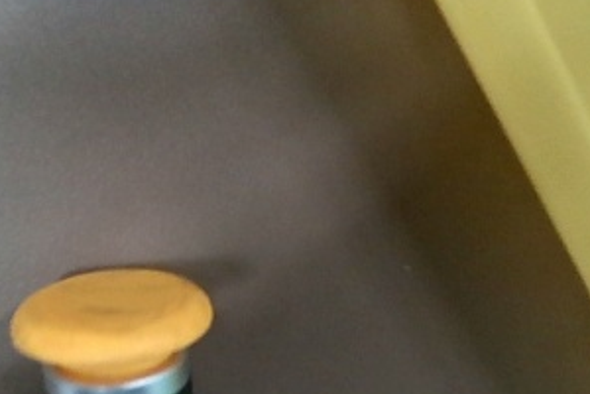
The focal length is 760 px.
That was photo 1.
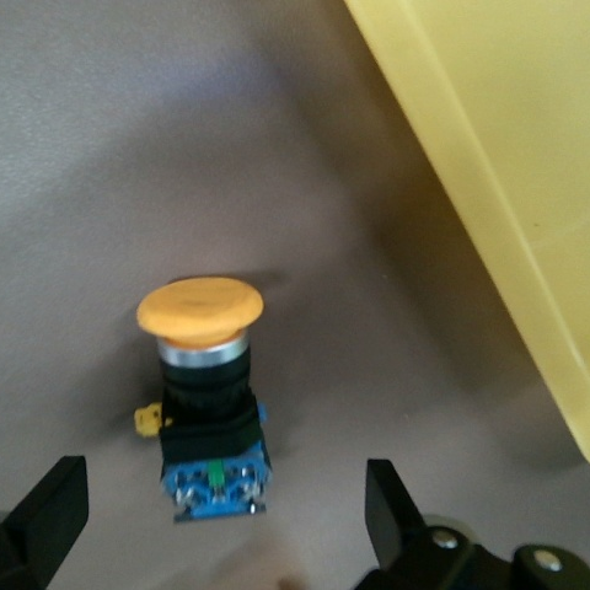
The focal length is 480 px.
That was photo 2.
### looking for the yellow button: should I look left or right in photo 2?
left

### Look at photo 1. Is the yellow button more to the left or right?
left

